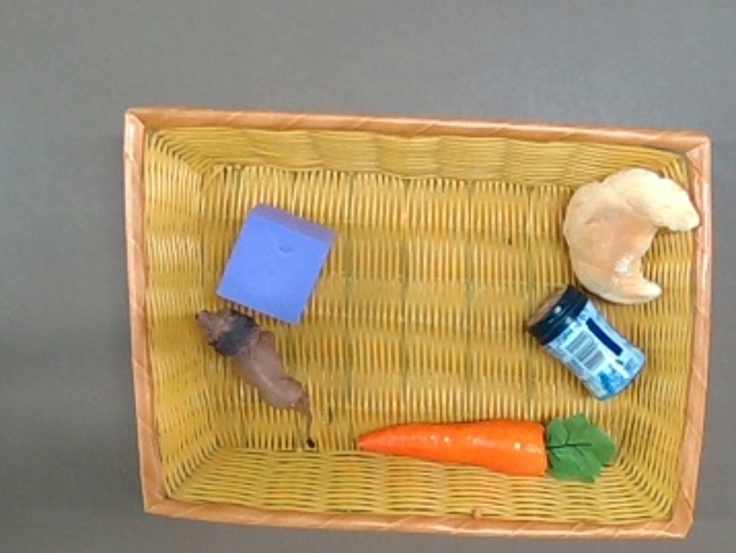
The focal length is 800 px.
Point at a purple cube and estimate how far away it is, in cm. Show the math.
Position in the image: (280, 249)
Endpoints: (256, 311), (295, 216)
Size in the image = √((295 − 256)² + (311 − 216)²) = 103 px
Real size ≈ 7.0 cm
Distance = focal length × real size ÷ size in the image = 800 × 7.0 ÷ 103 = 54.4 cm
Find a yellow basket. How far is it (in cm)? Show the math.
Position in the image: (440, 208)
Endpoints: (132, 313), (707, 338)
Size in the image = √((707 − 132)² + (338 − 313)²) = 576 px
Real size ≈ 39.2 cm
Distance = focal length × real size ÷ size in the image = 800 × 39.2 ÷ 576 = 54.4 cm
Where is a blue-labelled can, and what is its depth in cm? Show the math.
Position in the image: (568, 325)
Endpoints: (545, 301), (628, 384)
Size in the image = √((628 − 545)² + (384 − 301)²) = 117 px
Real size ≈ 8.4 cm
Distance = focal length × real size ÷ size in the image = 800 × 8.4 ÷ 117 = 57.4 cm
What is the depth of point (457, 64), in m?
0.58
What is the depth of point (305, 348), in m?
0.60
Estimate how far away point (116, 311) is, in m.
0.60
